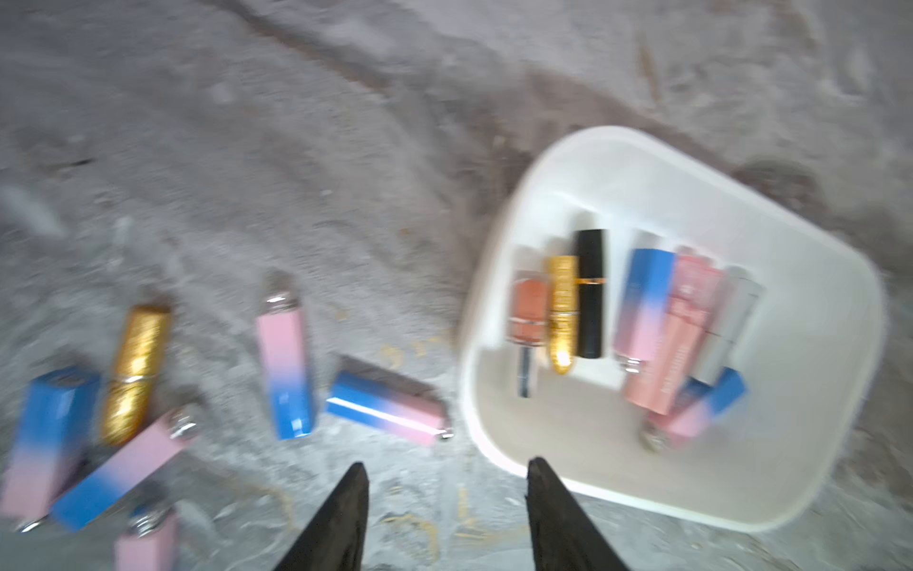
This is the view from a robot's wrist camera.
To reach the white rounded plastic storage box at (610, 179), does the pink-and-blue lipstick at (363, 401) need to go left or right, judging by the image?
Right
Assuming the pink-and-blue lipstick stays put, should the white rounded plastic storage box at (610, 179) be carried down or up in the picture to reach it?
Down
